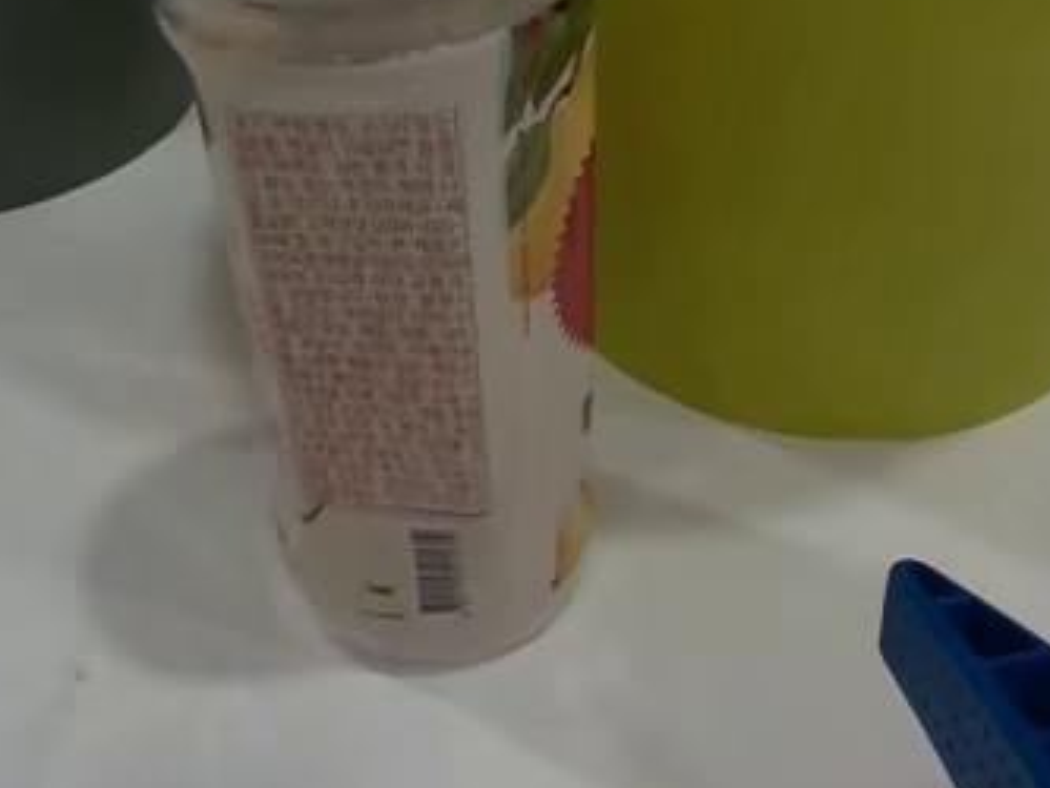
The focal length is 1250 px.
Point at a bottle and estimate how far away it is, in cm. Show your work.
Pixel: (389, 92)
Edge pixels: (190, 72), (594, 22)
Span in pixels = sqrt((594 - 190)^2 + (72 - 22)^2) = 407 px
Physical span: about 5.9 cm
Depth = focal length * physical span / span in pixels = 1250 * 5.9 / 407 = 18.1 cm
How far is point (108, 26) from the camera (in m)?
0.380
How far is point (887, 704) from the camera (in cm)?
23.6
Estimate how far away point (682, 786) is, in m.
0.227
